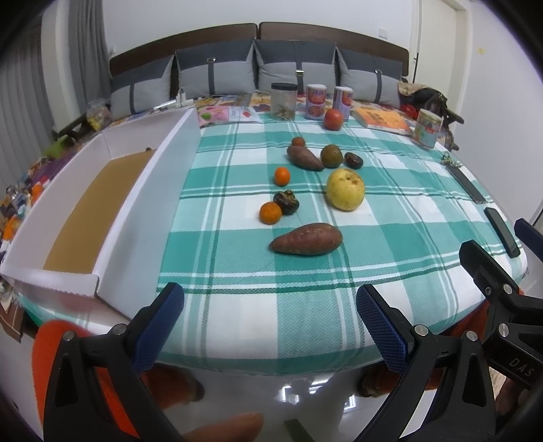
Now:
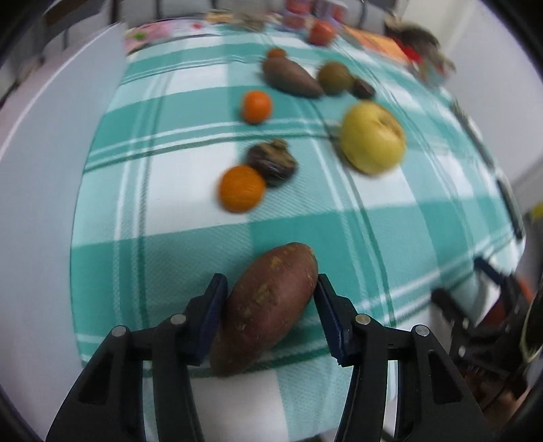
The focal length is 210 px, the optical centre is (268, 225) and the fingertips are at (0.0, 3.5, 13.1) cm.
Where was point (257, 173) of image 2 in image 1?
[278, 205]
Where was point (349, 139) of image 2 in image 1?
[328, 190]
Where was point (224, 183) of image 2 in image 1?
[262, 209]
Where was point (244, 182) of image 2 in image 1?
[271, 208]
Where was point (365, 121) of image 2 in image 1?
[335, 178]
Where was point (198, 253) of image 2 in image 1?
[246, 239]
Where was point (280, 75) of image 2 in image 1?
[297, 157]
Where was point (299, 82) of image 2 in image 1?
[308, 161]
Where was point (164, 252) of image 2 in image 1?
[228, 238]
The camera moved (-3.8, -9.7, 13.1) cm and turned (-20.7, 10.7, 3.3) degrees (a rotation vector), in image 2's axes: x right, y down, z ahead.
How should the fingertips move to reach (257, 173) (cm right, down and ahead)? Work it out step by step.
Same point in image 1: (278, 205)
Lens distortion: small
With the camera's turn undone = (278, 205) rotated by (20.7, -10.7, -3.3) degrees = (233, 122)
Parallax in y = 122 - 173 = -51 px
Pixels from centre = 122 - 225 = -103 px
Depth = (focal length · move down - pixels from centre · move ahead) / parallax = (210 · (-9.7) - (-103) · 13.1) / (-51) = (-2037 - (-1349.3)) / (-51) = -687.7 / (-51) = 13.5 cm
Right of the camera = (x - centre x) · depth / focal length = (257 - 268) · 13.5 / 210 = -0.7 cm
Down from the camera = (y - centre y) · depth / focal length = (173 - 225) · 13.5 / 210 = -3.3 cm
Offset = (right, down, depth) - fingertips = (-0.7, -3.3, 13.5) - (0.0, 3.5, 13.1) = (-0.7, -6.8, 0.4) cm
Would the fingertips close on that exact spot? no
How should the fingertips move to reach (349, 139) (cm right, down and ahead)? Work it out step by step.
Same point in image 1: (328, 190)
Lens distortion: too large to triangulate
Depth ≈ 15.7 cm
Right of the camera ≈ 6.8 cm
Down from the camera ≈ -7.2 cm
Offset = (right, down, depth) - fingertips = (6.8, -7.2, 15.7) - (0.0, 3.5, 13.1) = (6.8, -10.7, 2.6) cm
Would the fingertips close on that exact spot? no
